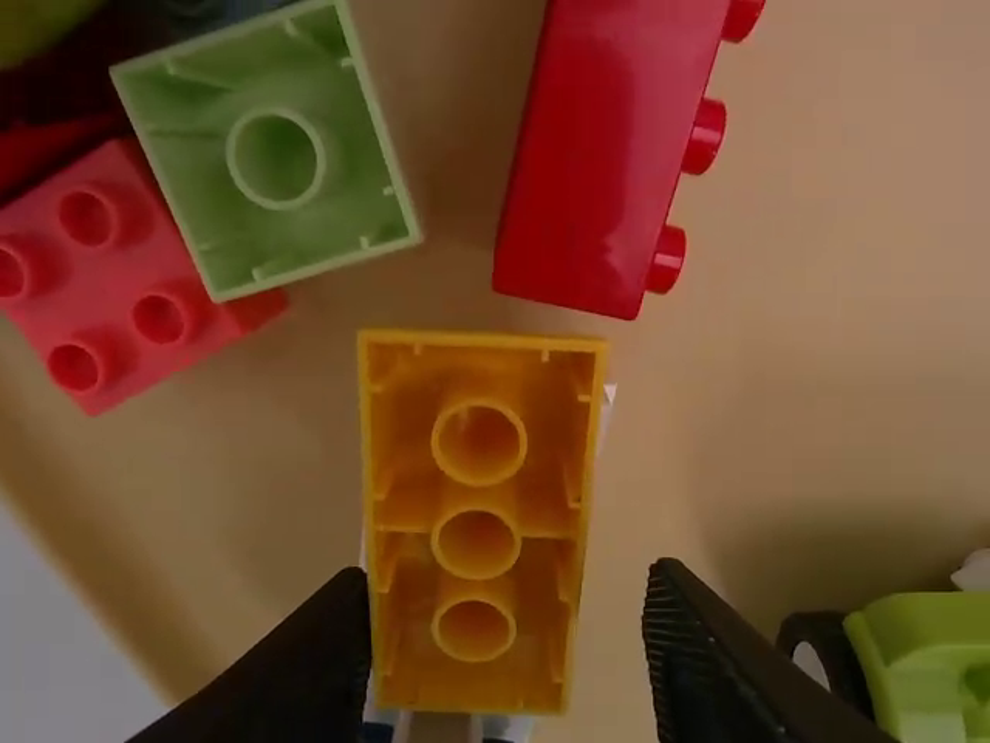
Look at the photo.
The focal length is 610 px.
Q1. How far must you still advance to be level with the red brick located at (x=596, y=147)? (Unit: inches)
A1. 0.3 in

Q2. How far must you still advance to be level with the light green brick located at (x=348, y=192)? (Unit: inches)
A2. 0.8 in

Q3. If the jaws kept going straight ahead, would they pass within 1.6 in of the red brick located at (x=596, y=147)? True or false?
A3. false

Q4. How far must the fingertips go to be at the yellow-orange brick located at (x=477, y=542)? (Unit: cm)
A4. 1.1 cm

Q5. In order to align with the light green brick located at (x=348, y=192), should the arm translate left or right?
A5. left

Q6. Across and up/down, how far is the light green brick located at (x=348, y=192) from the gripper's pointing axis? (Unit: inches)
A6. left by 0.9 in and up by 2.3 in

